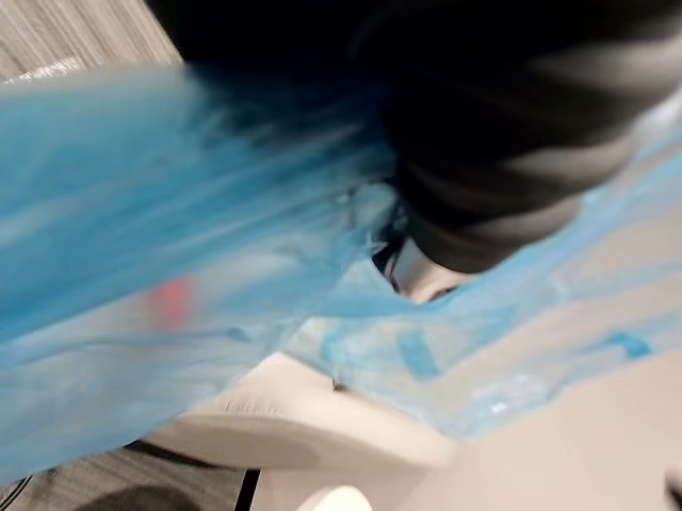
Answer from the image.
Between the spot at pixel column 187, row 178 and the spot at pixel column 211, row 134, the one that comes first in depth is the spot at pixel column 211, row 134.
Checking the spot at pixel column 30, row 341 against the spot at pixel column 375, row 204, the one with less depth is the spot at pixel column 375, row 204.
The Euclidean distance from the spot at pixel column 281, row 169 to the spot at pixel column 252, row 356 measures 0.11 m.
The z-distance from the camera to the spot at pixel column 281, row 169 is 0.09 m.
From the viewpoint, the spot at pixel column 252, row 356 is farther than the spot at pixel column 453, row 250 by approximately 0.09 m.
